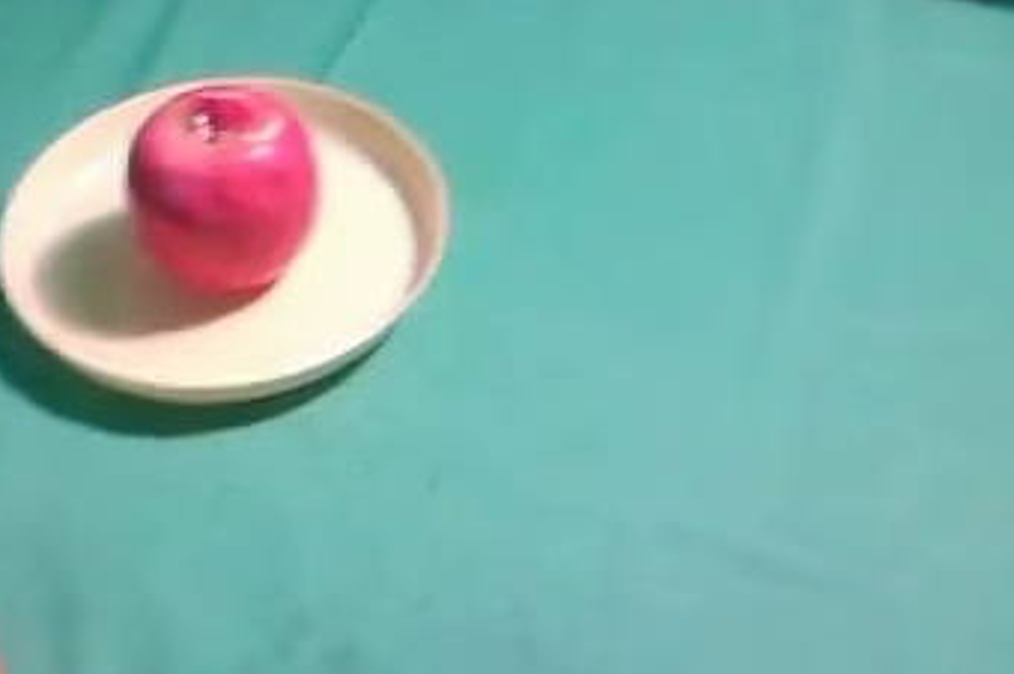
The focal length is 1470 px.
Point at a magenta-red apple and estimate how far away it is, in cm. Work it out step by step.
Location: (225, 186)
Edges: (223, 87), (223, 302)
Size in the image = 302 − 87 = 215 px
Real size ≈ 8.6 cm
Distance = focal length × real size / size in the image = 1470 × 8.6 / 215 = 58.8 cm
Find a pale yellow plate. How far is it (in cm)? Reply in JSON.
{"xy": [359, 281], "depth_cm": 61.4}
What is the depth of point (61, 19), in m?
0.763
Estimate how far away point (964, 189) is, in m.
0.667
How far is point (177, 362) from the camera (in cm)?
58.3
